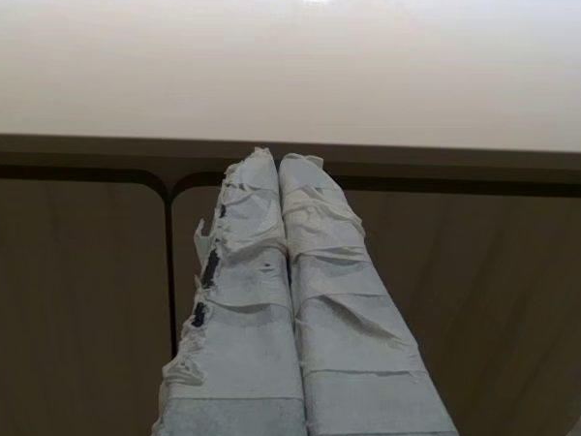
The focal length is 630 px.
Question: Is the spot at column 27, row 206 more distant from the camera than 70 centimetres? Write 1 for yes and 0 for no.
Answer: 0

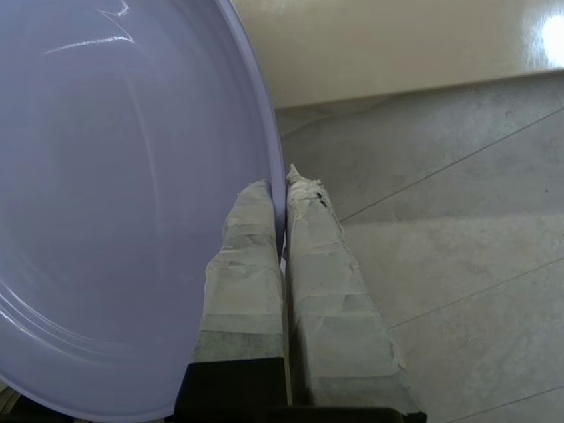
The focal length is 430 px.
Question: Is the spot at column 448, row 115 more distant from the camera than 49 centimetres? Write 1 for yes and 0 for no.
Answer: 1

